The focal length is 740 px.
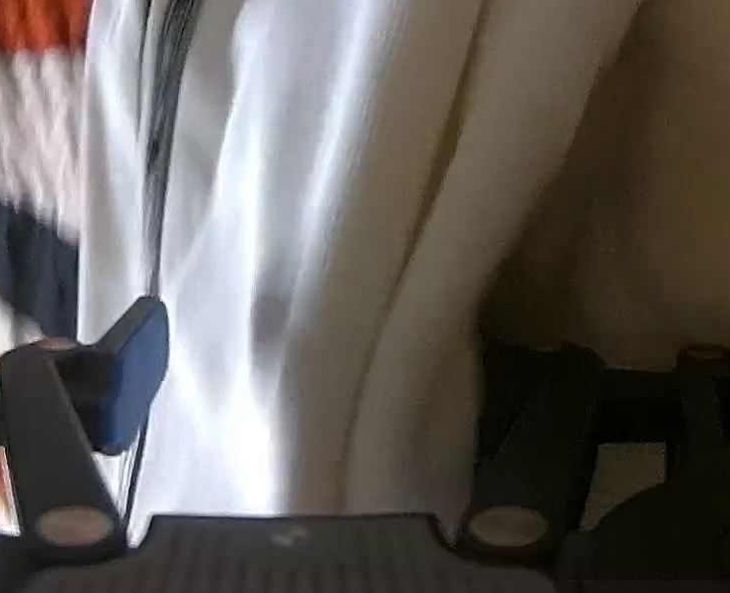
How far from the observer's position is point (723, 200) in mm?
109

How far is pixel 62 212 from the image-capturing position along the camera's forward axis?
44.1cm

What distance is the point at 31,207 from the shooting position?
0.497 metres

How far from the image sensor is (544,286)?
0.463ft

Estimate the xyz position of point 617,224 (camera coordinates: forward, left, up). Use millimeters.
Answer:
(126, -45, 11)

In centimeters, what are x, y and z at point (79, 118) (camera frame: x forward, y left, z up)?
(40.1, 16.7, 10.0)

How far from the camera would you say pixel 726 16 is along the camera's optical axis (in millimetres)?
103

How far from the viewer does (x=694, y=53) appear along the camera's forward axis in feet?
0.356

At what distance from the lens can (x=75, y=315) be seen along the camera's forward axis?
423 mm

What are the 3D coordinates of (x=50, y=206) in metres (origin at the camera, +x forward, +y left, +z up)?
(0.464, 0.211, 0.055)

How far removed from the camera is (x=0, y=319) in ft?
1.826

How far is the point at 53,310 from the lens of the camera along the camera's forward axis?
0.457 meters
